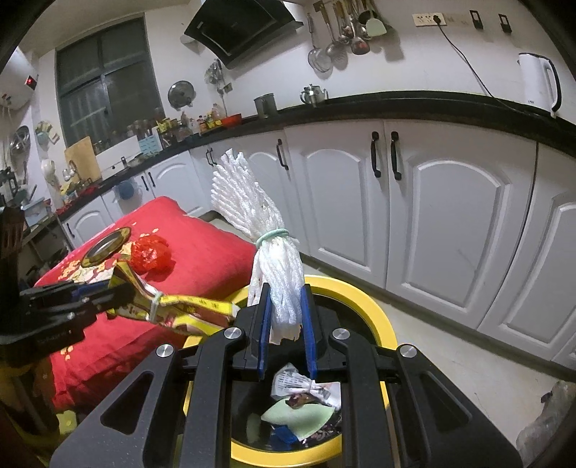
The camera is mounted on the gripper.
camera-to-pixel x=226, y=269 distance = 32.0 cm.
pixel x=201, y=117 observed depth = 193.1 cm.
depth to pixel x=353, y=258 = 80.8 cm.
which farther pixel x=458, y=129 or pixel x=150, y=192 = Pixel x=150, y=192.
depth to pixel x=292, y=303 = 11.5 cm.
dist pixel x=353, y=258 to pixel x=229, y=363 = 79.3 cm.
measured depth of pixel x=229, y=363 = 6.5 cm.
